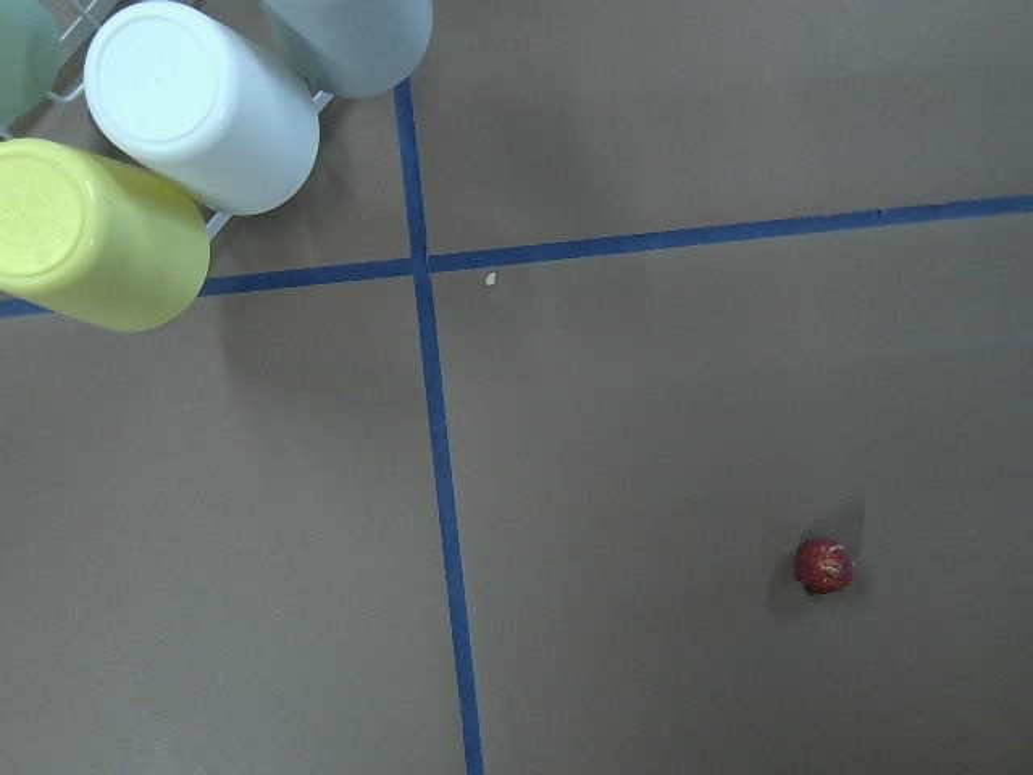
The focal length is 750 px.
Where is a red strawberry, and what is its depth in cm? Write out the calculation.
Location: (823, 565)
Endpoints: (823, 538), (823, 593)
Size in the image = 593 - 538 = 55 px
Physical size: about 2.9 cm
Distance = focal length * physical size / size in the image = 750 * 2.9 / 55 = 39.5 cm
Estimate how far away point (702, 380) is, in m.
0.430
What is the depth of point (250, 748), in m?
0.431
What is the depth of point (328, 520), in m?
0.429
